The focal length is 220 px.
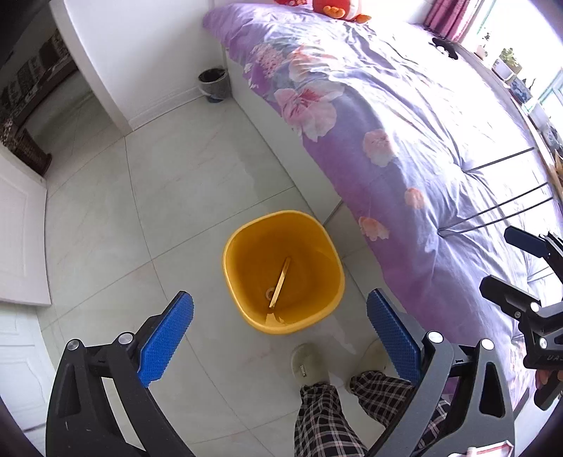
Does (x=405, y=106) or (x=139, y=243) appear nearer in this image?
(x=405, y=106)

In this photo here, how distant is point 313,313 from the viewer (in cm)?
38.6

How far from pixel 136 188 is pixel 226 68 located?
74.8 centimetres

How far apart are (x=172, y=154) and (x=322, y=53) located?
77.9 cm

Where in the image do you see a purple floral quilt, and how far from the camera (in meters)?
[405,122], 0.383 meters

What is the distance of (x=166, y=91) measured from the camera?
850 millimetres

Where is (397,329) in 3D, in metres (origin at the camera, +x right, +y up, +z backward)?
(0.050, -0.042, -0.076)

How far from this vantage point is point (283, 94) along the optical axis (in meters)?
0.46

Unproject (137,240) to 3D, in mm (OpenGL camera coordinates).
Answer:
(-598, -37, -756)

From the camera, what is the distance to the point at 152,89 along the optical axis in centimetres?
78.3

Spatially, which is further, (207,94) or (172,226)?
(207,94)

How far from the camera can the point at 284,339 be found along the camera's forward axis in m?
0.69

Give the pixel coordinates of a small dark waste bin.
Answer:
[212, 85]

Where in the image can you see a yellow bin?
(246, 309)

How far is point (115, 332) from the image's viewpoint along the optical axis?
0.63m

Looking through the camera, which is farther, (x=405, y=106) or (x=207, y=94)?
(x=207, y=94)

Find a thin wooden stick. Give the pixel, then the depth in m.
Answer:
(280,283), 0.576 m

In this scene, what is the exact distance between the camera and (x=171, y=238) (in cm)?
77.0

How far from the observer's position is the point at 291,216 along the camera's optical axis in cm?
43.2

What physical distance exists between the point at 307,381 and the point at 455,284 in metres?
0.55

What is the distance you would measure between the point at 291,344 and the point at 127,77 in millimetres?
1362
